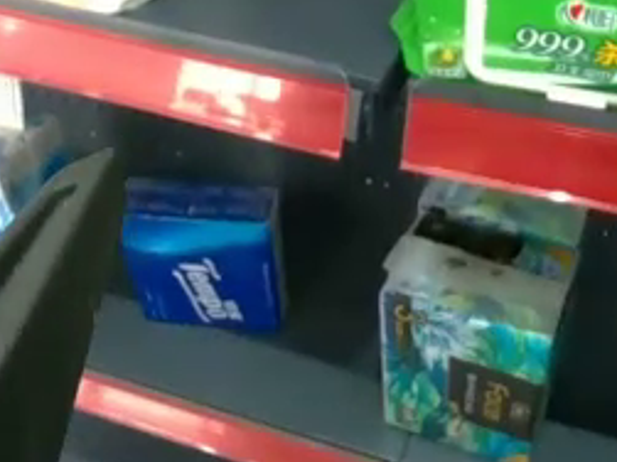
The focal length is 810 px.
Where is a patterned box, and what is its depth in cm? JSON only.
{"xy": [480, 342], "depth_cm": 59.1}
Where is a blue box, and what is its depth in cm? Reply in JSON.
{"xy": [197, 251], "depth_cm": 73.1}
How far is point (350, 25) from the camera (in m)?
0.456
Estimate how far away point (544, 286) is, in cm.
58.9
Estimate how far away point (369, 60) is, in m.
0.430
